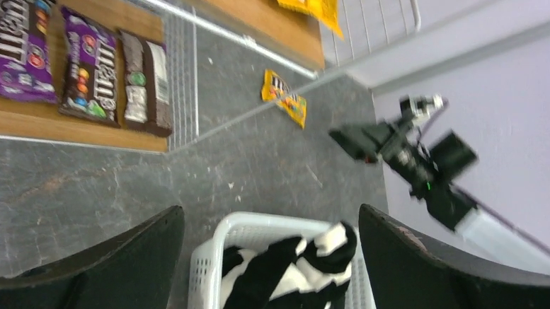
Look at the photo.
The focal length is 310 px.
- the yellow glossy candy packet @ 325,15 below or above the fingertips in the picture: above
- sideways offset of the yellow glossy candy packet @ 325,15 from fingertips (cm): right 4
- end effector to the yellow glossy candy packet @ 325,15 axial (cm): 14
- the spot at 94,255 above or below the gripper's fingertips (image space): below
